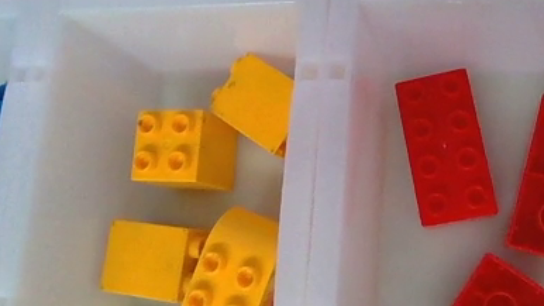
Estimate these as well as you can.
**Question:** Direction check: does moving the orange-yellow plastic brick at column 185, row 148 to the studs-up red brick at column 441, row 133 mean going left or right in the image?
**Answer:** right

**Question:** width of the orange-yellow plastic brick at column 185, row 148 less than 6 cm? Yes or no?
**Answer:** Yes

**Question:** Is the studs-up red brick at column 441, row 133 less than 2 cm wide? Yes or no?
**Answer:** No

